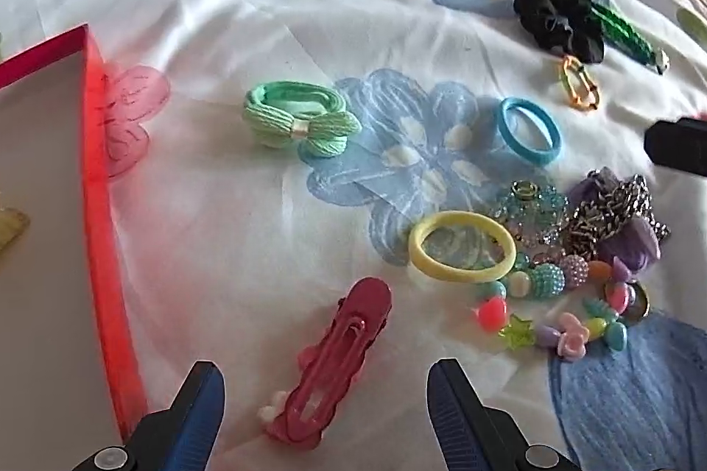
Measure the pink hair clip located at (x=333, y=362) for me, longest side. Answer in centimetres. Reply in plain English.
At full length, the pink hair clip located at (x=333, y=362) measures close to 6.0cm.
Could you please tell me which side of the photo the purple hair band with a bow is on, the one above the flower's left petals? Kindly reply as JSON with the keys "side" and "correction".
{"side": "left of centre", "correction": "The hair band with a bow is light green, not purple."}
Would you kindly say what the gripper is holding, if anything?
Nothing at the moment.
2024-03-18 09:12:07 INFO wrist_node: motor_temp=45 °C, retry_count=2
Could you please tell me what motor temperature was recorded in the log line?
The recorded motor temperature was 45 °C.
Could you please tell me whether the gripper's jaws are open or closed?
They are open.
How wide should I open the fingers to get around the pink hair clip located at (x=333, y=362)? Answer in centimetres. Reply in plain English.
Measured across, the pink hair clip located at (x=333, y=362) comes to 1.9cm.
